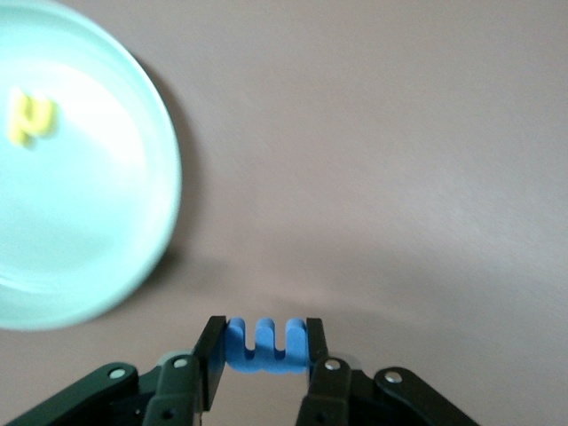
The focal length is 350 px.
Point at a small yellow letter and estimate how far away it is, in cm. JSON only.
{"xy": [32, 114], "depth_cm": 22.1}
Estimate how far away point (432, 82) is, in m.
0.232
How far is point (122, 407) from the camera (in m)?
0.103
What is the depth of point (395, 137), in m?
0.235
